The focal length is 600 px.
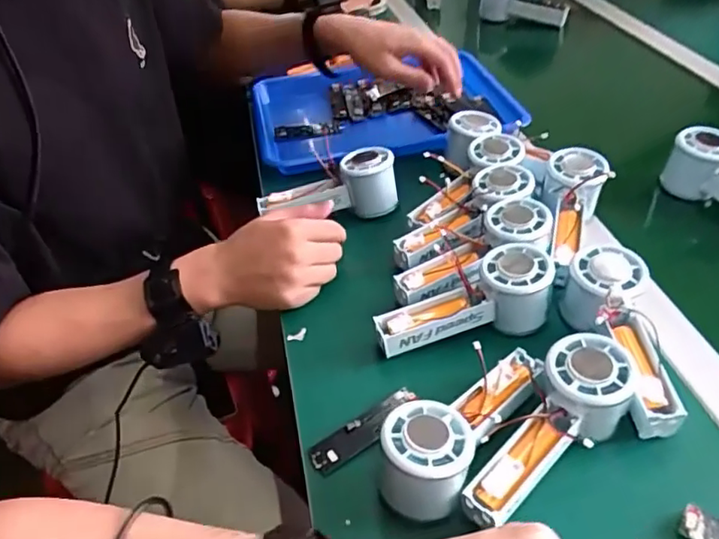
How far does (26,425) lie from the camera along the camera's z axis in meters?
0.687

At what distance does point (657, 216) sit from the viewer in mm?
713

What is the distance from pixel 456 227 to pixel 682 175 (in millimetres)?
267

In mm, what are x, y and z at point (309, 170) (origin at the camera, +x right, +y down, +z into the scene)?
(-60, -118, 717)

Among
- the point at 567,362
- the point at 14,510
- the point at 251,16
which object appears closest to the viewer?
the point at 14,510

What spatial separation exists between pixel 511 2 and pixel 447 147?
545 millimetres

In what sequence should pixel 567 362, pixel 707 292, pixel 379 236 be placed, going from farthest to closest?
pixel 707 292, pixel 379 236, pixel 567 362

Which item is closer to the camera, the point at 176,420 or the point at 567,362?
the point at 567,362

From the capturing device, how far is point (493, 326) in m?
0.514

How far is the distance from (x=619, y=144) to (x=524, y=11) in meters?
0.644

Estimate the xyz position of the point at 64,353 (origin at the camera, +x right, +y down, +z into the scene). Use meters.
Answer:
(-0.272, 0.078, 0.543)

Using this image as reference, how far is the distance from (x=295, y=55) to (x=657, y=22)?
93.7cm

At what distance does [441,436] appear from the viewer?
0.379 m

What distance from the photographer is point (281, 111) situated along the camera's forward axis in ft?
3.046

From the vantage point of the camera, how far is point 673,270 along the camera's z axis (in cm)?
111.1

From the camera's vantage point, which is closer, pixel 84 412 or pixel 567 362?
pixel 567 362

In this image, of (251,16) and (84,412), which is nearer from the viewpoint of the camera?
(84,412)

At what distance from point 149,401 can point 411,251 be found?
35.5cm

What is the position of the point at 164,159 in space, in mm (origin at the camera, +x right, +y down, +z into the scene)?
(-251, -142, 765)

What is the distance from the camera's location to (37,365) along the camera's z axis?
0.542 metres

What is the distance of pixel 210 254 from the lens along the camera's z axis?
556 millimetres

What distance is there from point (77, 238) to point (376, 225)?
12.09 inches

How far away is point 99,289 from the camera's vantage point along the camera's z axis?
551mm
